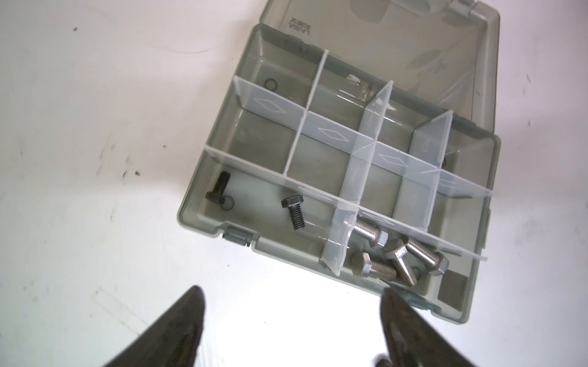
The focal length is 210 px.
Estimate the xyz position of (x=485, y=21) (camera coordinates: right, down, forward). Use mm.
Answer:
(281, -221, 300)

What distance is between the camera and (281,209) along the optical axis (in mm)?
233

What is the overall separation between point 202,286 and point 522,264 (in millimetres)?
412

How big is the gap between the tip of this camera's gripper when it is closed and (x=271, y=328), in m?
0.162

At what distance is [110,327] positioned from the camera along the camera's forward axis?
200 millimetres

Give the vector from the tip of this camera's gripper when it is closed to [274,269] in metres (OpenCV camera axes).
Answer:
(-0.021, 0.039, 0.134)

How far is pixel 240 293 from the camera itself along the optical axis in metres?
0.221

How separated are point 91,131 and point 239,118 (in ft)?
0.500

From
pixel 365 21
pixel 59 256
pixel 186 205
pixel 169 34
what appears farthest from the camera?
pixel 365 21

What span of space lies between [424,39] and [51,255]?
49.4 centimetres

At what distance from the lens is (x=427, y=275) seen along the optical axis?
9.97 inches

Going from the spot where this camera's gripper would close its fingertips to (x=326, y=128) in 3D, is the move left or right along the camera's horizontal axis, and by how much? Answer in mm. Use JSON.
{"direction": "right", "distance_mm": 34}

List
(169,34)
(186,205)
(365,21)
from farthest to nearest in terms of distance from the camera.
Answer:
(365,21)
(169,34)
(186,205)

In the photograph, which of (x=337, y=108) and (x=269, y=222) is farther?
(x=337, y=108)

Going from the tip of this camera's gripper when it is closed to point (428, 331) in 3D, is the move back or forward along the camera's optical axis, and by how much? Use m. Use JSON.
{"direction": "back", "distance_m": 0.027}

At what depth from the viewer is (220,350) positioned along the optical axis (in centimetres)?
21.2

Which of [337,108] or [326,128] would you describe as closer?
[326,128]

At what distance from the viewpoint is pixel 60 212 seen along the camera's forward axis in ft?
0.666

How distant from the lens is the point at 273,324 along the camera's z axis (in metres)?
0.222

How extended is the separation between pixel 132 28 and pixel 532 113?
54.9 cm

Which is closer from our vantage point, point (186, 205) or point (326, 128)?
point (186, 205)

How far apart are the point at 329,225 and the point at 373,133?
10.6 centimetres

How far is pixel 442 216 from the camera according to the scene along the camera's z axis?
0.264 meters

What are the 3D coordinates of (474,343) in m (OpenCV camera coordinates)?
(0.226, 0.188, 0.256)

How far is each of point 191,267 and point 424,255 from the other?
0.259 meters

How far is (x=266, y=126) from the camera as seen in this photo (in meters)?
0.239

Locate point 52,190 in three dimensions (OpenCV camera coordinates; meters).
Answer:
(-0.240, 0.007, 0.204)
